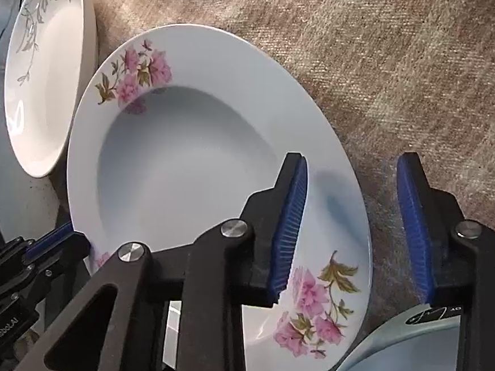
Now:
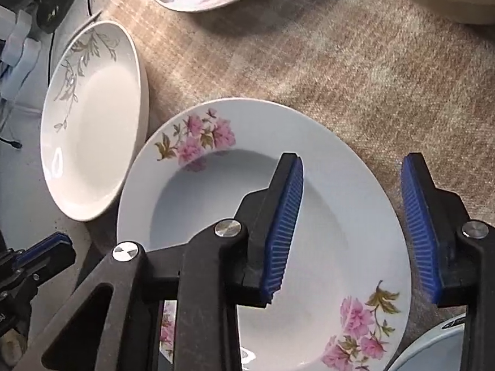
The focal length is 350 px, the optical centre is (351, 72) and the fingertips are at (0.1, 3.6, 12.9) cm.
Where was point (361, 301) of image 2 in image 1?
[313, 273]
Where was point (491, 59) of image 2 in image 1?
out of view
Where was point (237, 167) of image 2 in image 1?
[179, 108]
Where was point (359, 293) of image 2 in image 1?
[311, 264]
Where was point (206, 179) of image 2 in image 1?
[149, 123]
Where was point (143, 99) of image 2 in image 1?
[88, 37]
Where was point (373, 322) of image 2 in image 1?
[328, 301]
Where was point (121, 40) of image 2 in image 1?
out of view
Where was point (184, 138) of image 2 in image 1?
[122, 76]
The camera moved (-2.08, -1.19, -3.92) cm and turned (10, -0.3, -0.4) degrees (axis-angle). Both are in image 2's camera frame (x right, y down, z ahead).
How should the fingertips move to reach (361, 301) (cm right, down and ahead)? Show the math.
Match in image 1: (313, 273)
Lens distortion: too large to triangulate
Estimated depth ≈ 15.1 cm
Right of the camera ≈ 0.5 cm
Down from the camera ≈ 11.6 cm
From the fingertips = (right, down, depth) - fingertips = (0.5, 11.6, 15.1) - (0.1, 3.6, 12.9) = (0.4, 8.0, 2.2) cm
Between the fingers? no
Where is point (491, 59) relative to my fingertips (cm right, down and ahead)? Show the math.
Match in image 1: out of view, so can't triangulate
Estimated depth ≈ 19.4 cm
Right of the camera ≈ 8.2 cm
Down from the camera ≈ -0.8 cm
From the fingertips = (right, down, depth) - fingertips = (8.2, -0.8, 19.4) - (0.1, 3.6, 12.9) = (8.1, -4.4, 6.5) cm
Between the fingers? no
